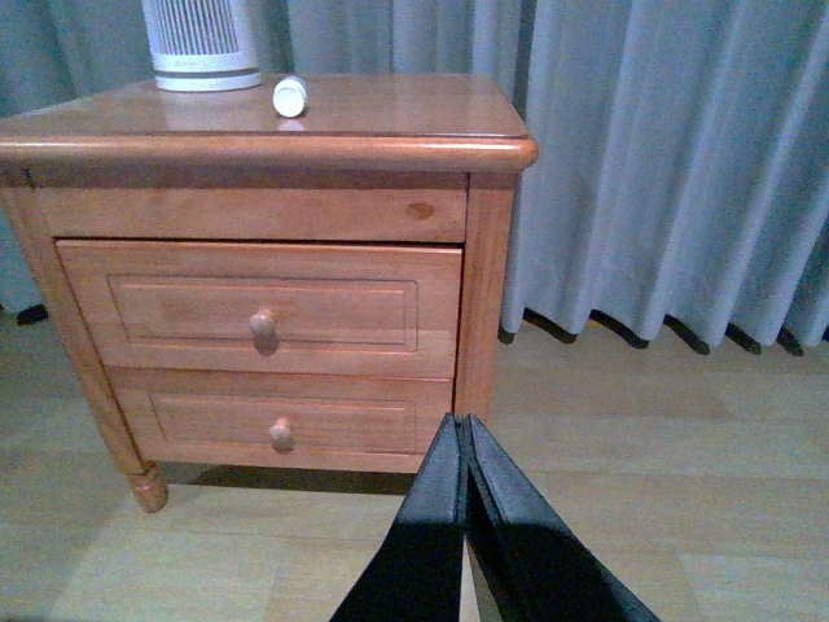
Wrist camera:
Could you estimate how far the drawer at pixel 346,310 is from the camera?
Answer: 18.6 inches
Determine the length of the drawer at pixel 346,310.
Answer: 14.4 inches
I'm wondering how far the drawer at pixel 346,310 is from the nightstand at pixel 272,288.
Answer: 2.7 inches
